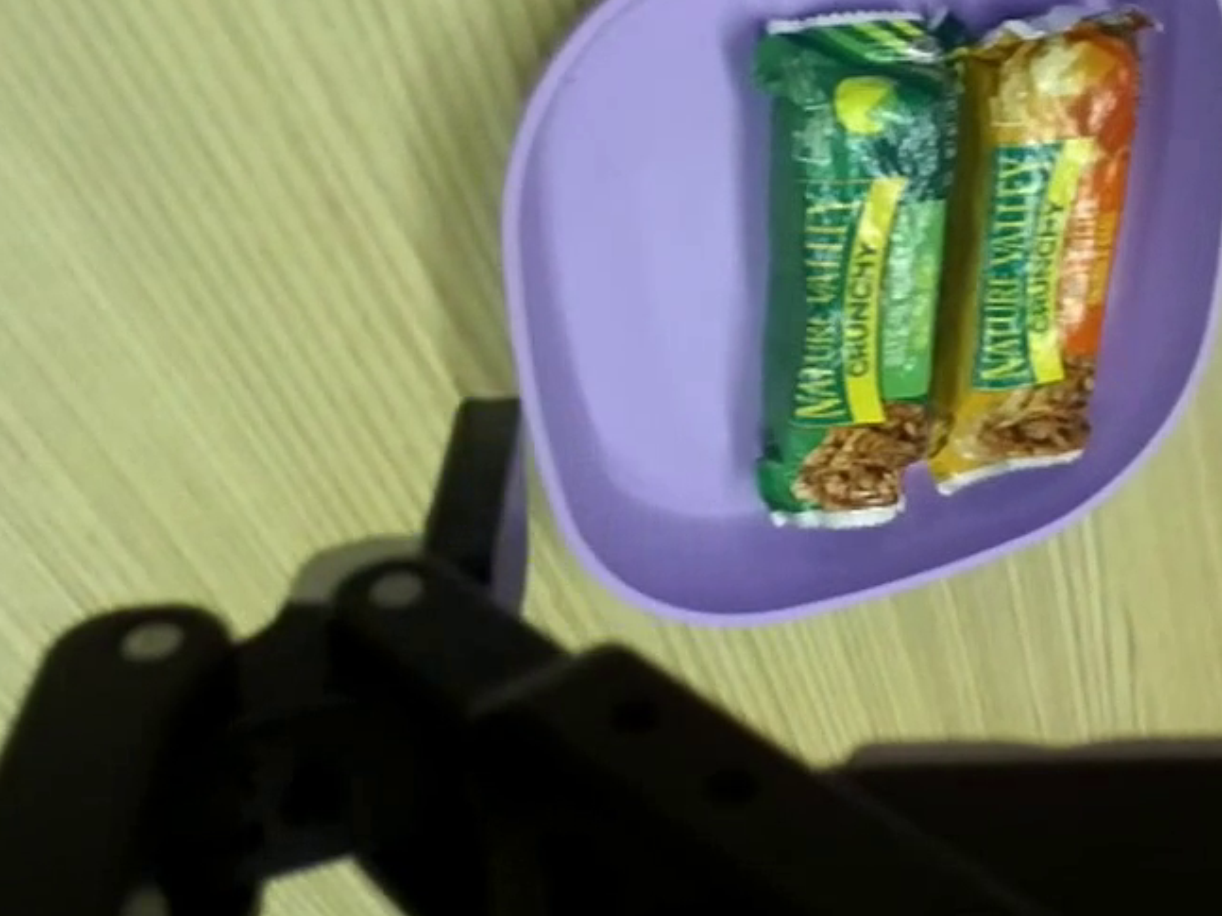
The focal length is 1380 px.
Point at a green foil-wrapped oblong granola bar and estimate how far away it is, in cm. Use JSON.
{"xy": [856, 72], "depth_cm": 30.9}
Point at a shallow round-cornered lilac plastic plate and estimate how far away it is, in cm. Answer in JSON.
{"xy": [637, 170], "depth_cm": 32.7}
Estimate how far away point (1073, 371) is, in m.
0.354
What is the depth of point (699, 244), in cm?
34.1
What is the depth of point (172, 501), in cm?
33.3
